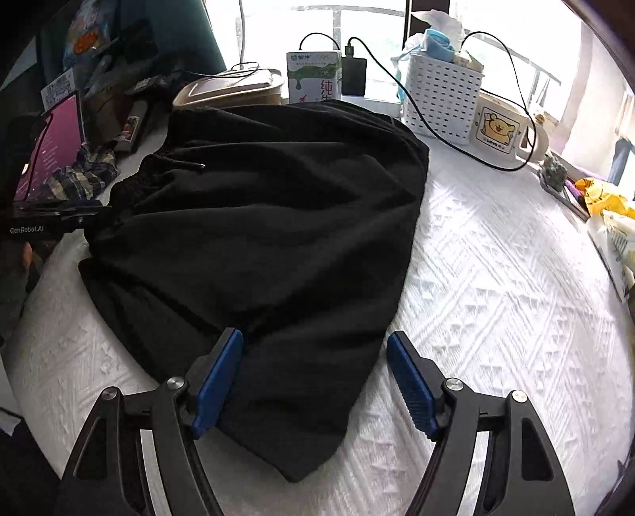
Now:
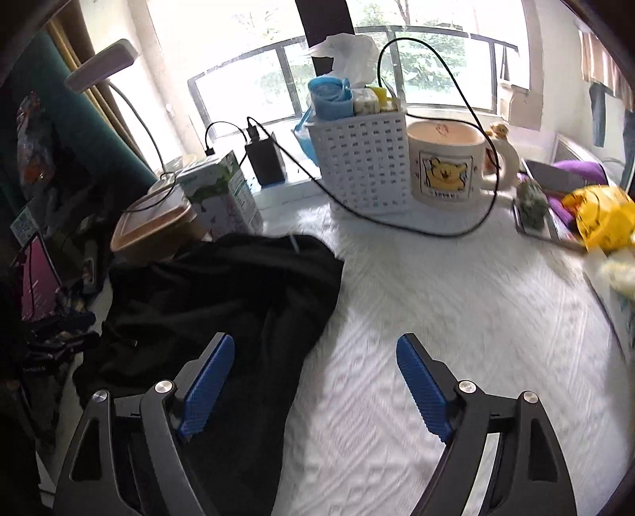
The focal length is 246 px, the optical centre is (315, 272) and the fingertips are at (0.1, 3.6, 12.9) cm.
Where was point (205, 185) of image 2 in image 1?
[313, 66]
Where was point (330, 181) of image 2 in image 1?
[417, 100]
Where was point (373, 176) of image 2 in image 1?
[449, 109]
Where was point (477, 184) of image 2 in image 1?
[517, 147]
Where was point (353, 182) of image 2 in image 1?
[433, 107]
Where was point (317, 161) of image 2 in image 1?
[408, 84]
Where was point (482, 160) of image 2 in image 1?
[523, 133]
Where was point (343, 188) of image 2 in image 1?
[425, 109]
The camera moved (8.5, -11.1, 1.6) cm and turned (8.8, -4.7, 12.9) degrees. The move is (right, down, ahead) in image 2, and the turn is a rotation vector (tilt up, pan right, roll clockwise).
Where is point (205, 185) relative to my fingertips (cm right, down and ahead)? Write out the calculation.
In image 1: (313, 66)
Lens distortion: noticeable, but triangulation still works here
Without the rotation = (313, 66) rotated by (-8.8, 4.7, -12.9) degrees = (295, 127)
Shift in x = 295 - 205 = 90 px
Pixels from centre = 295 - 315 = -20 px
Depth = (focal length * move right - pixels from centre * move ahead) / shift = (246 * 8.5 - (-20) * 1.6) / 90 = (2091 - (-32)) / 90 = 2123 / 90 = 23.6 cm
Right of the camera ~ -11.9 cm
Down from the camera ~ -9.5 cm
Offset = (right, down, depth) - fingertips = (-11.9, -9.5, 23.6) - (0.1, 3.6, 12.9) = (-12.0, -13.1, 10.7) cm
If I closed now, would that point be between the fingertips? no
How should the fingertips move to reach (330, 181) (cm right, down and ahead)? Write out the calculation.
In image 1: (417, 100)
Lens distortion: too large to triangulate
Depth ~ 24.0 cm
Right of the camera ~ 1.5 cm
Down from the camera ~ -9.4 cm
Offset = (right, down, depth) - fingertips = (1.5, -9.4, 24.0) - (0.1, 3.6, 12.9) = (1.4, -13.0, 11.1) cm
If I closed now, would that point be between the fingertips? no
